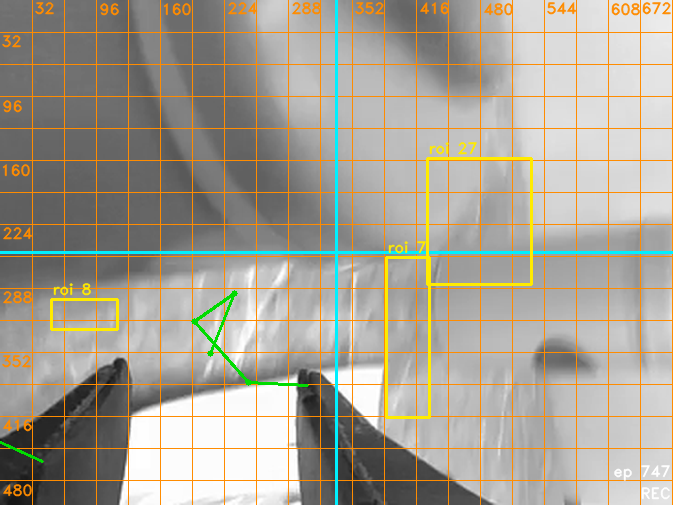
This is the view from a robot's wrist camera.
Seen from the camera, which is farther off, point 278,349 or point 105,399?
Point 278,349
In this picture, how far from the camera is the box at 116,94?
13.0 centimetres
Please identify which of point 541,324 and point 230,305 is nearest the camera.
Point 230,305
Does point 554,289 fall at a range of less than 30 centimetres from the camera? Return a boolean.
False
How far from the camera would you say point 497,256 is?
55.9 centimetres
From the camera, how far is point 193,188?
13.4 centimetres
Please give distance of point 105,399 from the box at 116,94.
5.5 centimetres
